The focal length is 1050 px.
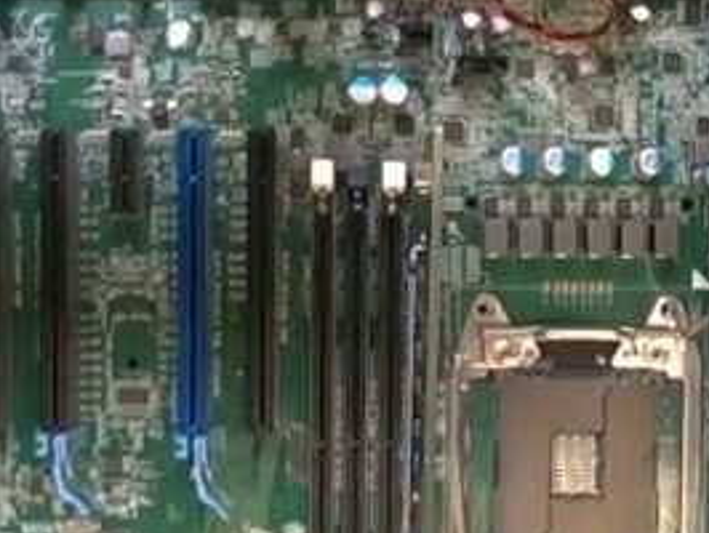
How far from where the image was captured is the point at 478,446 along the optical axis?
1.058ft

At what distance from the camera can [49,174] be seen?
30.9cm

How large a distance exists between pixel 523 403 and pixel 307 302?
7.3 centimetres

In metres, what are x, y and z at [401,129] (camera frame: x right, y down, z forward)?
(0.014, -0.042, 0.321)

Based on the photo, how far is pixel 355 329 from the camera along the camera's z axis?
31.7cm

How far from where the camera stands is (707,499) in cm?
32.5

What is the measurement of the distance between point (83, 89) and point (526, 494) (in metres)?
0.18

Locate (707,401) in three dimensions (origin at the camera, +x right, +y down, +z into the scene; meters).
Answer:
(0.109, 0.042, 0.325)

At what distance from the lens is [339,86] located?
1.053ft

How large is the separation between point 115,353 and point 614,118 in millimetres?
169

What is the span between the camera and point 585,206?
32.3 cm

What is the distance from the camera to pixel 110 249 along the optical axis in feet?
1.05

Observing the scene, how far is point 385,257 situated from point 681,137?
9.8 centimetres

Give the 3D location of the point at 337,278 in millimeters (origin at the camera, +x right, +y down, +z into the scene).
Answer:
(-5, 4, 319)

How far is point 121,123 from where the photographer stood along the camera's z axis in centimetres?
31.9

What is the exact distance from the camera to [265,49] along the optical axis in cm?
32.0

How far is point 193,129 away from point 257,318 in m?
0.06

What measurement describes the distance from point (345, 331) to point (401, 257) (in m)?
0.03
